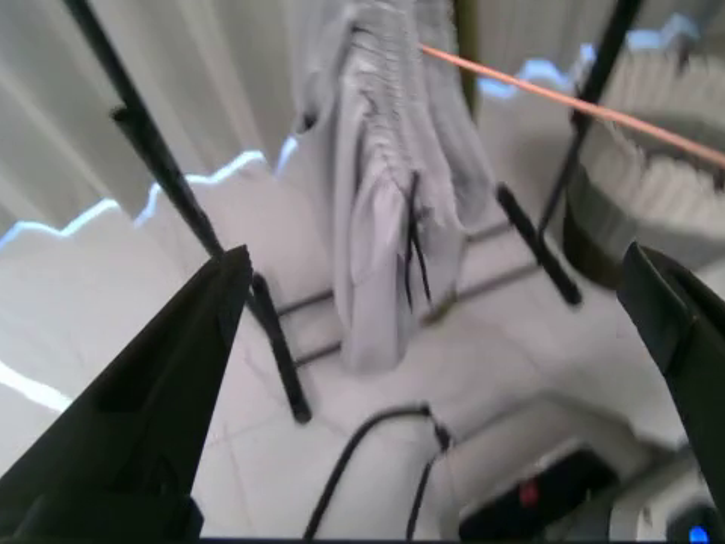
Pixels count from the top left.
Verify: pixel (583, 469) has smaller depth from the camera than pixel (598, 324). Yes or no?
Yes.
